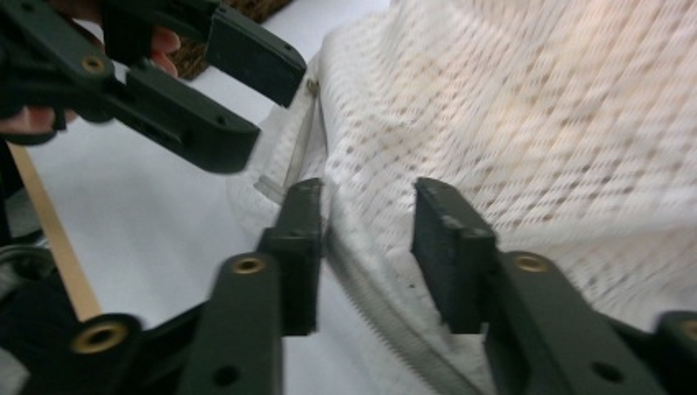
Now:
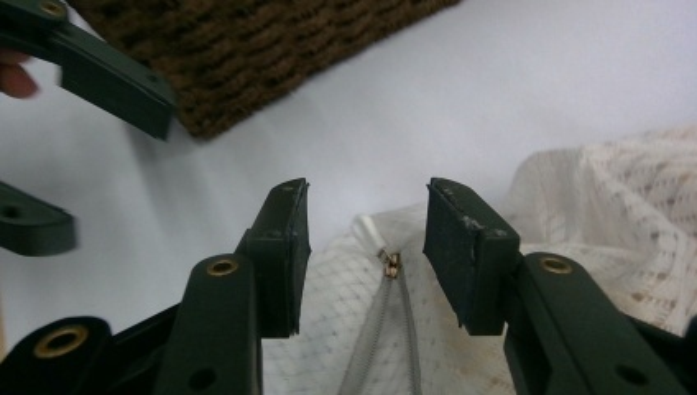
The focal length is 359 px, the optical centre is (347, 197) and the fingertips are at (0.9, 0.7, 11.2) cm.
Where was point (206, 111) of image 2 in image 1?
[185, 53]
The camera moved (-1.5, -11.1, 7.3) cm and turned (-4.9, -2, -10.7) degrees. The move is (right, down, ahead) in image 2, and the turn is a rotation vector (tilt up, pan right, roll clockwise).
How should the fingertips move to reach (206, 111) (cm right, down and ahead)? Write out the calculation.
Match in image 1: (185, 53)
Lens distortion: small
With the camera's turn undone = (185, 53) rotated by (4.9, 2, 10.7) degrees = (226, -9)
Shift in y = -9 - 111 = -120 px
Pixels from centre = -9 - 197 = -206 px
Depth = (focal length × move down - pixels from centre × move ahead) / shift = (359 × (-11.1) - (-206) × 7.3) / (-120) = (-3984.9 - (-1503.8)) / (-120) = -2481.1 / (-120) = 20.7 cm
Right of the camera = (x - centre x) × depth / focal length = (206 - 347) × 20.7 / 359 = -8.1 cm
Down from the camera = (y - centre y) × depth / focal length = (111 - 197) × 20.7 / 359 = -5.0 cm
From the fingertips = (right, down, depth) - fingertips = (-8.1, -5.0, 20.7) - (0.9, 0.7, 11.2) = (-9.0, -5.7, 9.5) cm
Between the fingers? no
